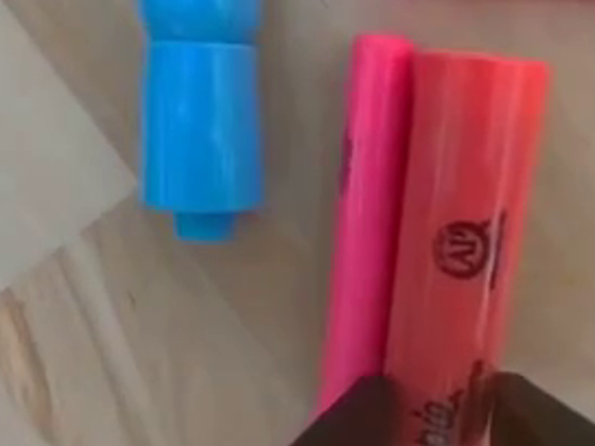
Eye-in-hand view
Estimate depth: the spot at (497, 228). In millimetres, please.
91 millimetres.

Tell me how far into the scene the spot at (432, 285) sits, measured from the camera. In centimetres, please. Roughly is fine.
9 centimetres.

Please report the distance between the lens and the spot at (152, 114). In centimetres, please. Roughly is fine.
10 centimetres.

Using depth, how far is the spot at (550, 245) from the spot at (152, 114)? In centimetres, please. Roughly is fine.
6 centimetres.

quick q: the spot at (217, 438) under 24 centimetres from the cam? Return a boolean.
True

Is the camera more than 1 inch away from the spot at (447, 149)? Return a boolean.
True

